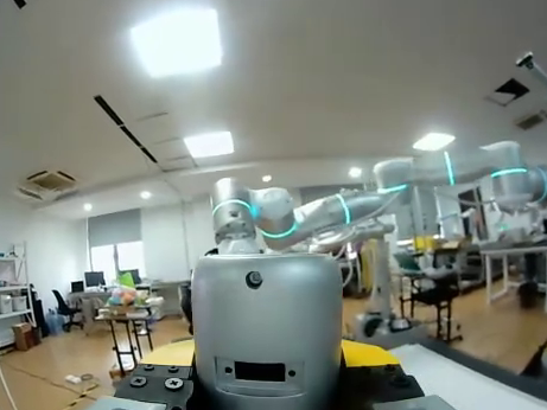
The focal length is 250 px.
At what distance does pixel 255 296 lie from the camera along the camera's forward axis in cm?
7.5

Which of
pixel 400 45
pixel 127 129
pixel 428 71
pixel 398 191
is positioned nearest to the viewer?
pixel 398 191

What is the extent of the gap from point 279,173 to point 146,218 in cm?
293.9

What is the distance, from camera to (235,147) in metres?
3.499

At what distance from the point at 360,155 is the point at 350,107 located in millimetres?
1729

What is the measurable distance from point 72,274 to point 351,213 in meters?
6.008

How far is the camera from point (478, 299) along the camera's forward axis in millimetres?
2563

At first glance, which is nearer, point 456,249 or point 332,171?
point 456,249

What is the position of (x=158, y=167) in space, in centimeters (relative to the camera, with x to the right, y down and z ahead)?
(-180.1, -62.6, 365.0)

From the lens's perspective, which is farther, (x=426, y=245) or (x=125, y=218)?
(x=125, y=218)

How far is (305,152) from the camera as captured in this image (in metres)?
4.011

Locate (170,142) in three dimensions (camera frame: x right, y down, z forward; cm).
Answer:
(-131.2, -82.7, 297.6)

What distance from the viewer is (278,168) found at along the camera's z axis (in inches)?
172.39

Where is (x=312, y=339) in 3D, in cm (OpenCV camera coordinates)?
(1.3, 4.4, 7.4)

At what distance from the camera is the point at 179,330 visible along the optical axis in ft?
12.211

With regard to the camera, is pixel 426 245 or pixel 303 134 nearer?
pixel 303 134

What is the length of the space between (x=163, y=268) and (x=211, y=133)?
3.175 meters

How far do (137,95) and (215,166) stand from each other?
211.0cm

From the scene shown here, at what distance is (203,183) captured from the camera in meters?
4.441

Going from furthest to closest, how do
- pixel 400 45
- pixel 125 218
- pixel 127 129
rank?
pixel 125 218 → pixel 127 129 → pixel 400 45

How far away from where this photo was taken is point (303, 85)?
2.305m

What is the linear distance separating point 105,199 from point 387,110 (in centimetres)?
488.9

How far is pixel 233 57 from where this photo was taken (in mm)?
1786
